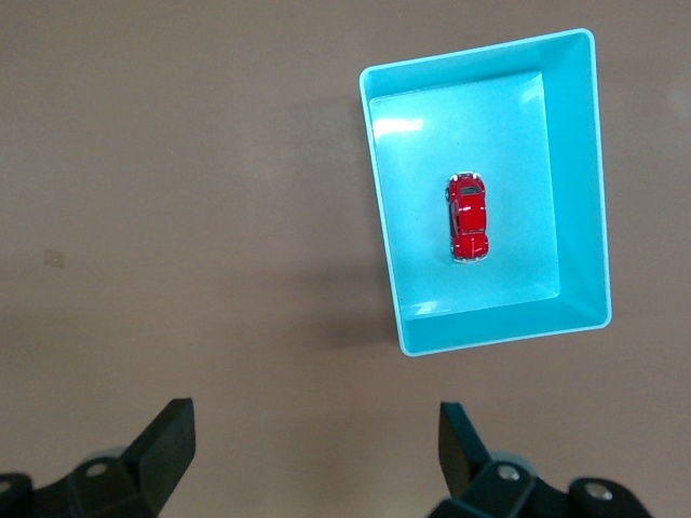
How far back from the lens is the toy at x=469, y=219? No need to be exact.
=> 20 in
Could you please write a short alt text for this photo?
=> A small red toy car sits in a bright blue tray on a brownish surface, with black gripper fingers at the bottom edge.
Give the depth of the spot at x=664, y=97 relative to the camera. No need to be exact.
=> 20 in
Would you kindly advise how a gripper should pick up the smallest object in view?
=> Grip it gently by its sides.
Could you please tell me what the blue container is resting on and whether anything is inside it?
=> The blue container is resting on a plain brownish surface, and a small red toy car is inside it.
